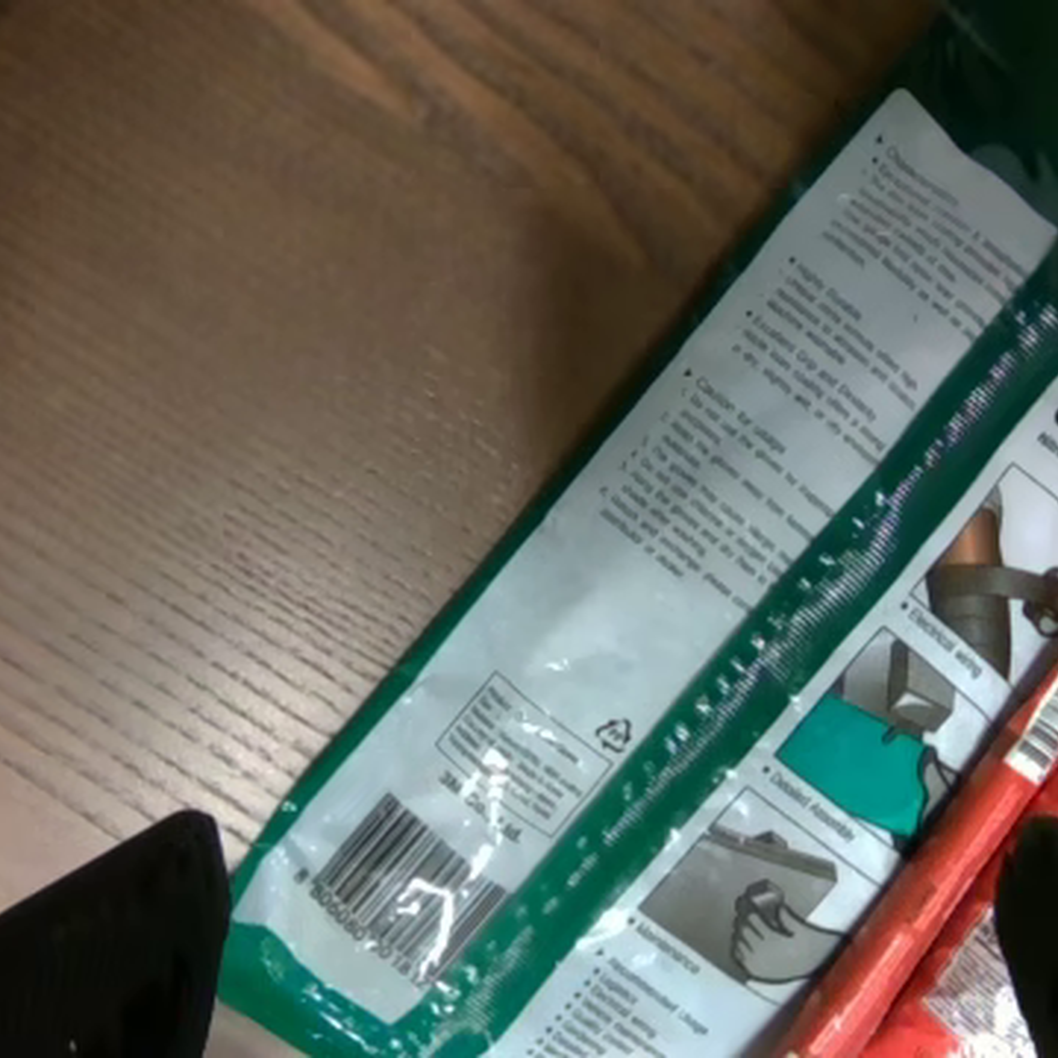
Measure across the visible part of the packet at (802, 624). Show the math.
Real size: about 11.3 cm
Endpoints: (605, 433), (957, 775)
Apparent size = sqrt((957 - 605)^2 + (775 - 433)^2) = 491 px
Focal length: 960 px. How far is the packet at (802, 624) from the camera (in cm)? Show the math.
Depth = focal length * real size / apparent size = 960 * 11.3 / 491 = 22.1 cm
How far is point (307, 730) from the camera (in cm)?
22.6
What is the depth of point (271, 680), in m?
0.224
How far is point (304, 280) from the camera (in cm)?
21.5
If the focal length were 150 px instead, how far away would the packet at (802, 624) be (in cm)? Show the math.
Depth = focal length * real size / apparent size = 150 * 11.3 / 491 = 3.5 cm
